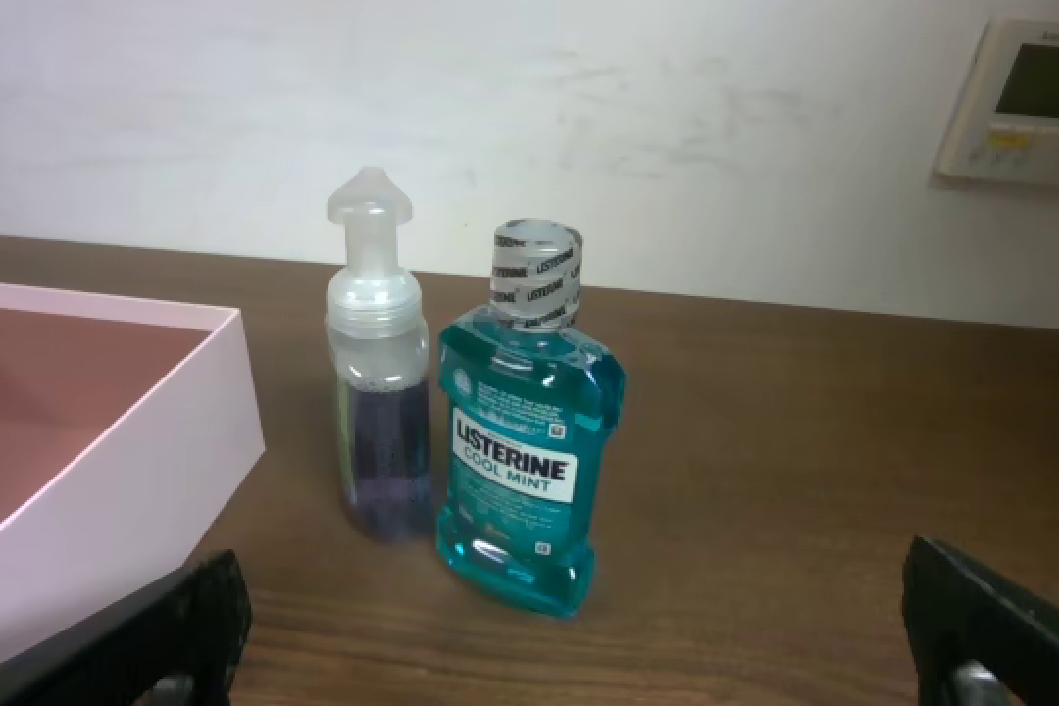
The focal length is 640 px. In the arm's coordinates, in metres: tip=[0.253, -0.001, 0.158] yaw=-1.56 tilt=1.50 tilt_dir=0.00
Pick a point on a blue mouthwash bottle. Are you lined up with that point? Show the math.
Blue mouthwash bottle: at (532, 381)
Where the gripper would land if lowered straight down: below the image
Error right in the image: about -0.004 m
Error up in the image: about 0.129 m
Image right, in the arm's axes = (cos(yaw), sin(yaw)) = (cos(-1.56), sin(-1.56)) = (0.011, -1.000)
Image up, in the arm's axes = (-sin(yaw), cos(yaw)) = (1.000, 0.011)
Move = error right * image right + error up * image up = -0.004 * (0.011, -1.000) + 0.129 * (1.000, 0.011) = (0.129, 0.005) m
Target = tip + move = (0.253, -0.001) + (0.129, 0.005) = (0.382, 0.004) m
Distance to move = sqrt(0.129^2 + 0.005^2) = 0.129 m
Lined up (within 0.02 m)? 0.129 >= 0.02, so no
